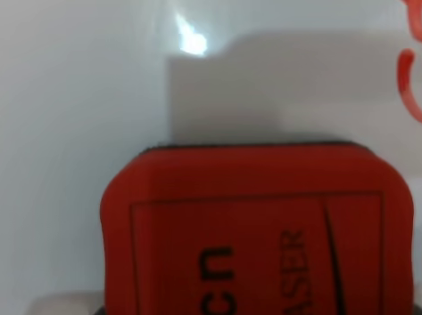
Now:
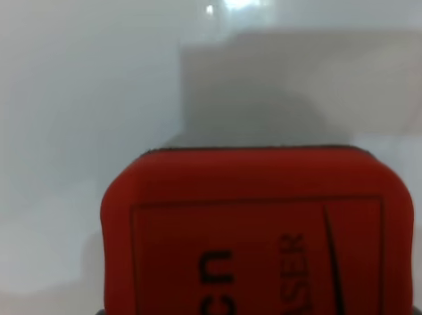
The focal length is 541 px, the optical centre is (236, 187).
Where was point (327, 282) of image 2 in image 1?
moved
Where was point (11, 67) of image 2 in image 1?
out of view
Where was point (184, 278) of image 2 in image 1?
moved
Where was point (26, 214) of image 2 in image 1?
out of view
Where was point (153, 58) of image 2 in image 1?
out of view
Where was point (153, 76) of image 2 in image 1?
out of view
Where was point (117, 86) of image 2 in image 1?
out of view
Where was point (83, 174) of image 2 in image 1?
out of view
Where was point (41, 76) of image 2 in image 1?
out of view
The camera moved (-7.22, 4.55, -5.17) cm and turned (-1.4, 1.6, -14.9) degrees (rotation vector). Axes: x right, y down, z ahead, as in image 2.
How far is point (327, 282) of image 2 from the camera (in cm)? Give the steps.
In image 1: it moved, so can't triangulate
Estimated depth ≈ 9.4 cm
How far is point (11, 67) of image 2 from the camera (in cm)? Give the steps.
In image 1: out of view, so can't triangulate
Estimated depth ≈ 14.3 cm
